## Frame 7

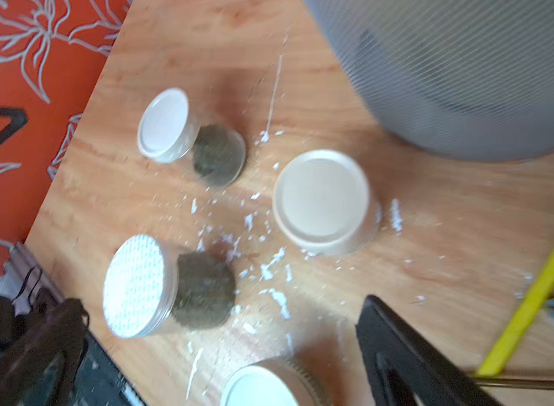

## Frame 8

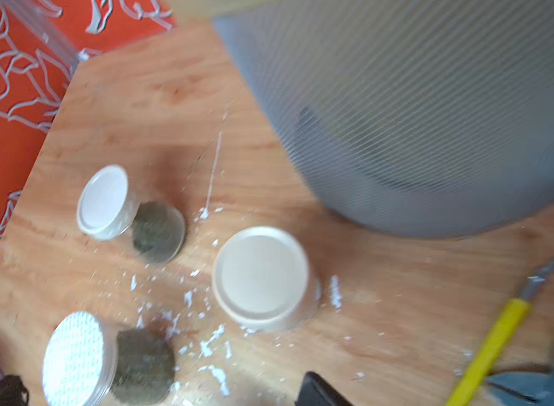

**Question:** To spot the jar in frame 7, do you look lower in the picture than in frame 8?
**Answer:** no

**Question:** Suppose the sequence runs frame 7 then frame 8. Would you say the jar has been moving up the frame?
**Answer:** no

